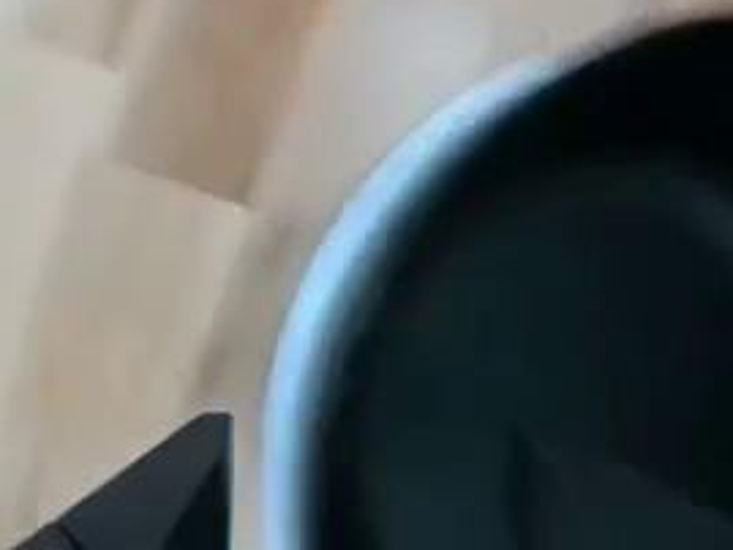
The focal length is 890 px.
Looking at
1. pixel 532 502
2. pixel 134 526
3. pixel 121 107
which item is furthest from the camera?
pixel 121 107

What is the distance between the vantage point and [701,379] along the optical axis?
0.769ft

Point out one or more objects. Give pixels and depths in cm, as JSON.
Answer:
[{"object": "black bowl", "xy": [709, 328], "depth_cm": 23.4}]

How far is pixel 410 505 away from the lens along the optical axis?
0.723 ft

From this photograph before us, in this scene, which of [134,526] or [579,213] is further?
[579,213]

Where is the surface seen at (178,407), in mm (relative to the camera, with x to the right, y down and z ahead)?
(-47, 33, 216)

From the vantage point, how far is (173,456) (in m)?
0.090

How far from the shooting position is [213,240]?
21.7cm

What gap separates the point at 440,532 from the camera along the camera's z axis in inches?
8.76

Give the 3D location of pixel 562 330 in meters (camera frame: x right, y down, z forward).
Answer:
(0.049, 0.014, 0.227)

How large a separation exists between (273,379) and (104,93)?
8.1 centimetres

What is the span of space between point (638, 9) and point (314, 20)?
0.084 metres

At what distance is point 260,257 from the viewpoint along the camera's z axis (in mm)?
219

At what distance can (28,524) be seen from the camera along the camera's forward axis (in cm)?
21.0

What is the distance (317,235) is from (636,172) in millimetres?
80

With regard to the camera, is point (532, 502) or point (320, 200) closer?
point (532, 502)

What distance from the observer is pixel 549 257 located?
0.225 meters

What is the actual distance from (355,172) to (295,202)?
0.017 meters
